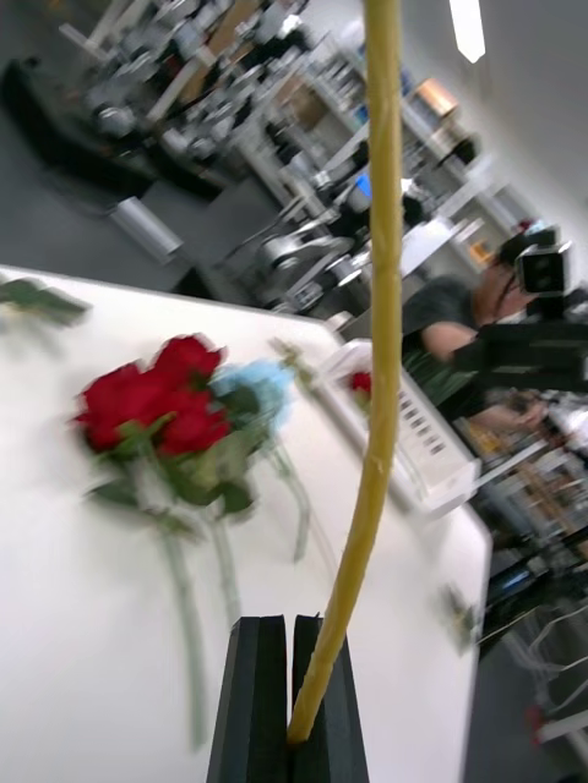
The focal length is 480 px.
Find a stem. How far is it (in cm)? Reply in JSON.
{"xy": [190, 627], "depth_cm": 39.3}
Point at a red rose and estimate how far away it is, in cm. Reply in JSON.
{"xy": [178, 360], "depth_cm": 53.5}
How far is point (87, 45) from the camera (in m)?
3.429
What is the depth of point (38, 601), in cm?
31.8
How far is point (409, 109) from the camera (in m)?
5.800
